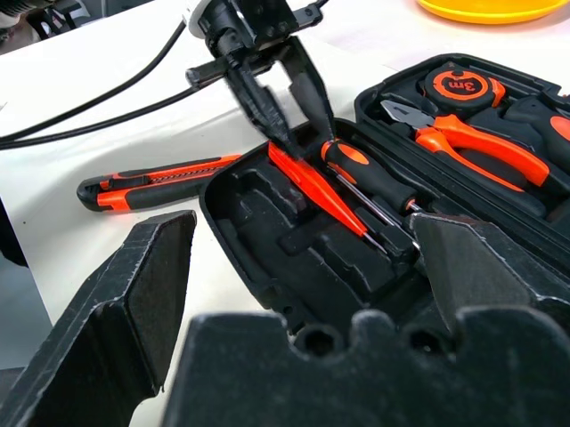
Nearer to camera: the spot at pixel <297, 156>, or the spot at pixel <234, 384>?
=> the spot at pixel <234, 384>
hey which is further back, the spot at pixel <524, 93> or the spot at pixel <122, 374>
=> the spot at pixel <524, 93>
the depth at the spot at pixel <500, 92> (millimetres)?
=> 286 mm
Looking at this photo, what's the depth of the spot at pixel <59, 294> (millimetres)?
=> 237 mm
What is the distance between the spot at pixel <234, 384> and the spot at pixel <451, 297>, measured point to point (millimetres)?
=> 61 mm
